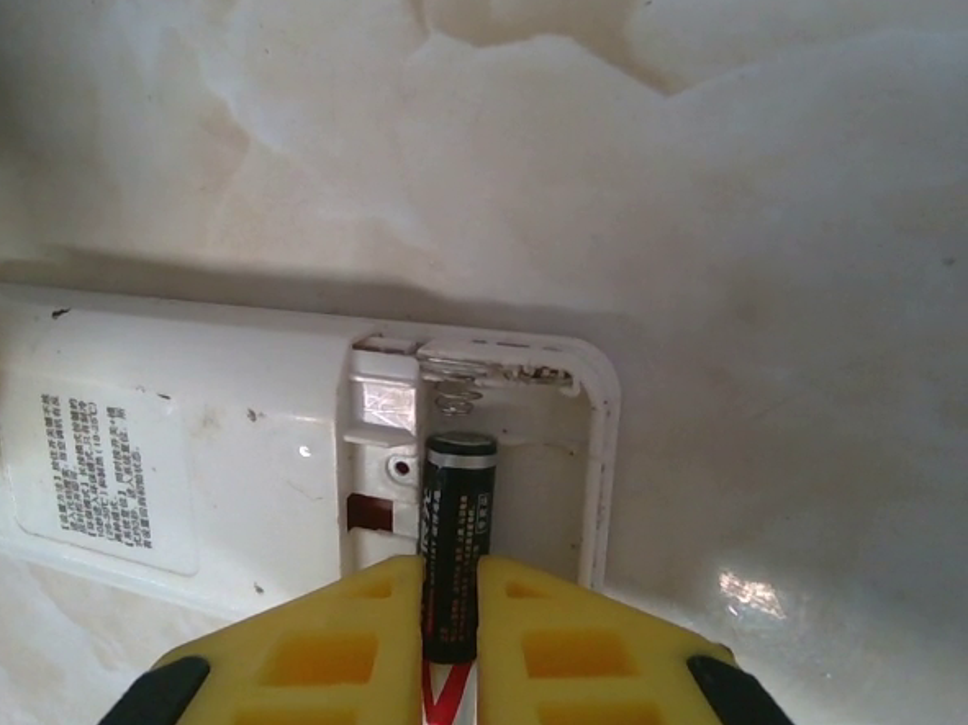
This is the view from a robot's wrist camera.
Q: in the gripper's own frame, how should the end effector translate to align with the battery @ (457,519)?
1 mm right, 12 mm up
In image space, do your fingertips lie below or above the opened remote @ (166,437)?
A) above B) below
B)
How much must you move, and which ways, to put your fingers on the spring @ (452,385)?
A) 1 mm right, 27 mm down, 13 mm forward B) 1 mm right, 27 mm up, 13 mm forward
B)
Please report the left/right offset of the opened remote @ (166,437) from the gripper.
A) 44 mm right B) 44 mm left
B)
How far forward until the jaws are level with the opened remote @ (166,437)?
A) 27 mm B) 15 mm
B)
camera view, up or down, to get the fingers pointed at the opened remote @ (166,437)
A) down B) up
B)
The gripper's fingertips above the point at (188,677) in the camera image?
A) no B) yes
B)
